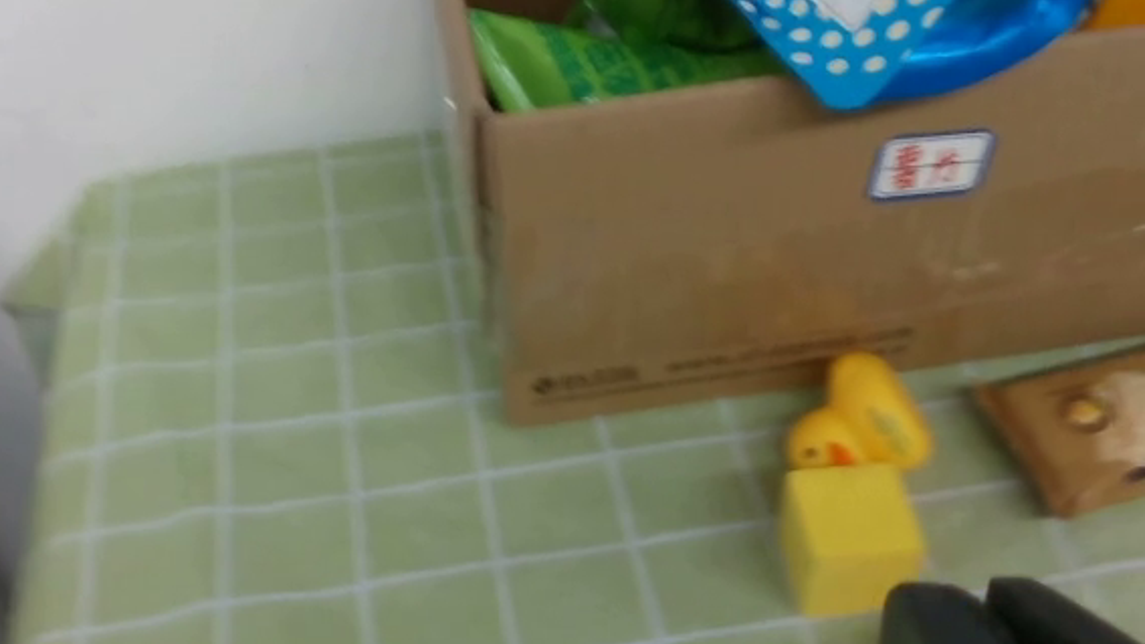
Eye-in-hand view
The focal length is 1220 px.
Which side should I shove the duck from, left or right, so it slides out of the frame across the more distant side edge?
right
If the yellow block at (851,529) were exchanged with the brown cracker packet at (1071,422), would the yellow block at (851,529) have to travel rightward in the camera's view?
yes
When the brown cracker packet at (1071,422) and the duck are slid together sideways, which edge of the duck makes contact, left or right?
right
